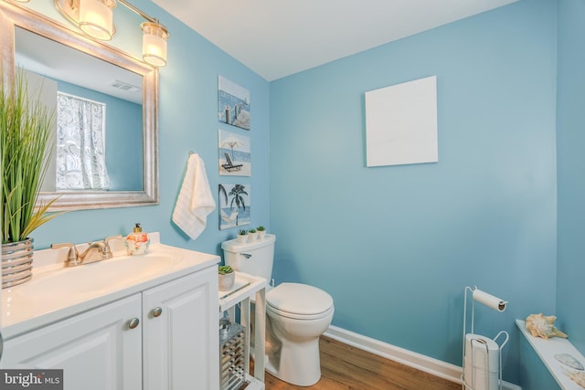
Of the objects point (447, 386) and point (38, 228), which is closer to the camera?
point (38, 228)

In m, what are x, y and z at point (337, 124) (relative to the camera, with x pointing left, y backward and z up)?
(-0.36, -1.91, 0.56)

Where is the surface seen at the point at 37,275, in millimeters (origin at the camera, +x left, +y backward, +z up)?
(920, -860, -290)

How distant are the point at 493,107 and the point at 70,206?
222 centimetres

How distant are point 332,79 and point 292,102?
1.28 ft

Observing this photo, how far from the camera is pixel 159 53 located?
1226 mm

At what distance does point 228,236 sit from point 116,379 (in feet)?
3.58

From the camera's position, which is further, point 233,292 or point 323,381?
point 323,381

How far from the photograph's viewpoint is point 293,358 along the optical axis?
149 cm

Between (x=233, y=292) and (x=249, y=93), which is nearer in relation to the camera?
(x=233, y=292)

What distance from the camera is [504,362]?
4.54ft

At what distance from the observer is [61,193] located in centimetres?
100

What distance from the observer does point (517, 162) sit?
4.39 feet

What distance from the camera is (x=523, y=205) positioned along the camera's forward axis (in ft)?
4.35

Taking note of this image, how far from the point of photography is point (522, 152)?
1329 millimetres

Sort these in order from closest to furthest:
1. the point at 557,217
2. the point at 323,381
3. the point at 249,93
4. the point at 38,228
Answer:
the point at 38,228 → the point at 557,217 → the point at 323,381 → the point at 249,93

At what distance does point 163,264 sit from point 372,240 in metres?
1.37

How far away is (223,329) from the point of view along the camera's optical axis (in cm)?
129

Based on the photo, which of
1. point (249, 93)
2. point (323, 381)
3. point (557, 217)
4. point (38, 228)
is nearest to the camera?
point (38, 228)

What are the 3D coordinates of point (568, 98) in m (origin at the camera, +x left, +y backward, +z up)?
(-1.35, -1.17, 0.47)

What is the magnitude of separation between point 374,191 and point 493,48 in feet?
3.49

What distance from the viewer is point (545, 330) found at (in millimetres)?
1173

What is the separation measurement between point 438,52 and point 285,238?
177 centimetres
